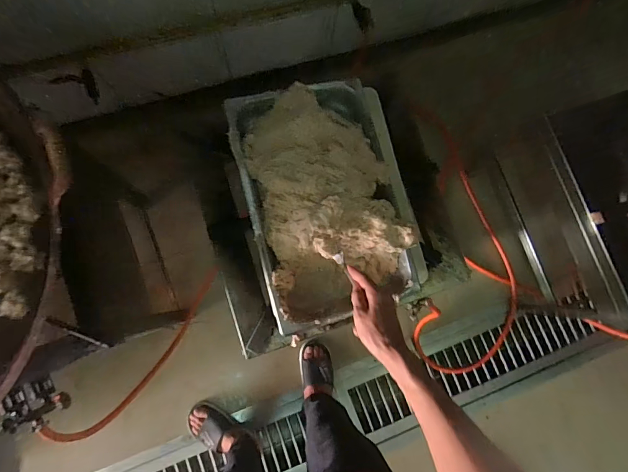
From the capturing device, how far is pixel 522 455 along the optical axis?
4.826 feet

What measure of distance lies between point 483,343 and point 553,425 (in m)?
0.377

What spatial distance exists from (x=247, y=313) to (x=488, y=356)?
44.04 inches

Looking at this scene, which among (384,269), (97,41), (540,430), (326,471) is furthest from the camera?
(540,430)

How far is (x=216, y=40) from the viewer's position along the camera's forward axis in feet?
4.148

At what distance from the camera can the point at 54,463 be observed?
1.305 meters

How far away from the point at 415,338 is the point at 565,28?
1063 millimetres

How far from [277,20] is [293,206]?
85.5cm

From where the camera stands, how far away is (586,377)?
4.561ft

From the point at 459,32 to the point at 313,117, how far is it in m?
0.597

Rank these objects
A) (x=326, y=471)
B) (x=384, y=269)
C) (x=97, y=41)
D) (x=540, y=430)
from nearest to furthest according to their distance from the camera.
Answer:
(x=326, y=471)
(x=384, y=269)
(x=97, y=41)
(x=540, y=430)

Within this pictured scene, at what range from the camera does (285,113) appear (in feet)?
2.727

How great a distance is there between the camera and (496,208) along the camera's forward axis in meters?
1.613

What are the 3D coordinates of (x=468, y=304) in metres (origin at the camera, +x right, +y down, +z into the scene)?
(0.641, 0.284, 1.522)

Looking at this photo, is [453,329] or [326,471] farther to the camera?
[453,329]

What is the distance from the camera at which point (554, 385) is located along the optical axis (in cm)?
145.2

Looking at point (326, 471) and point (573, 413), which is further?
point (573, 413)

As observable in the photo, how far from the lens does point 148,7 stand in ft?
3.711

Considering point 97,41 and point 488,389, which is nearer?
point 97,41

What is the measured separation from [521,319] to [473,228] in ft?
1.472

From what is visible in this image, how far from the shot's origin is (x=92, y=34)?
1.078 meters

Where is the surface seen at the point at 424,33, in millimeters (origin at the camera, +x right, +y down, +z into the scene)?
(333, -608, 1103)

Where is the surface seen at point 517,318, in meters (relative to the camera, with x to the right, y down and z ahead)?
(0.875, 0.354, 1.582)
